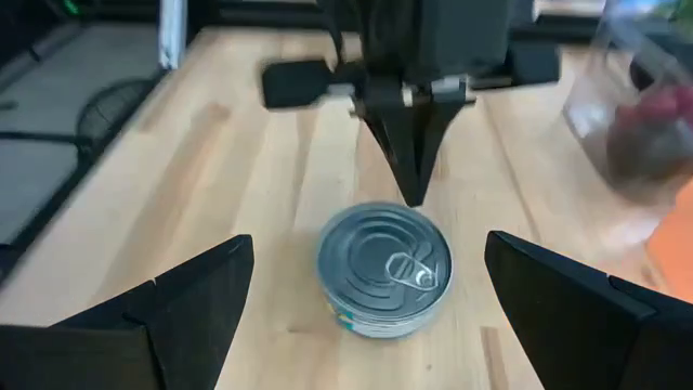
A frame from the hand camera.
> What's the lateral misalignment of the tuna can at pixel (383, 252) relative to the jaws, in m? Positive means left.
-0.014
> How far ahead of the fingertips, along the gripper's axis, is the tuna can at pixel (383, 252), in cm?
9.7
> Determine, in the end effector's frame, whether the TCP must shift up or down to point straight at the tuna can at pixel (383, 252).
down
